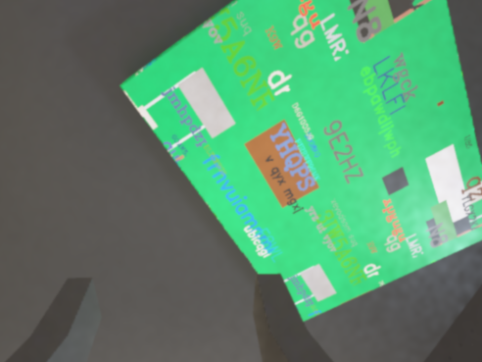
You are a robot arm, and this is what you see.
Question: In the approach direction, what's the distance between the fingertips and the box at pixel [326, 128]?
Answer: ~10.9 centimeters

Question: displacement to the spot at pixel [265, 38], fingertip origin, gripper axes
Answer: 4.5 centimeters right, 8.3 centimeters up and 10.7 centimeters forward

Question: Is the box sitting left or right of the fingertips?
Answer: right

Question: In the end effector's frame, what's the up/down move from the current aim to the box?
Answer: 3.3 centimeters up

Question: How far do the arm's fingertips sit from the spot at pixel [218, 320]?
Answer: ~21.4 centimeters

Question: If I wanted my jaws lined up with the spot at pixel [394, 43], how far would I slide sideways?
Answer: 11.8 centimeters right

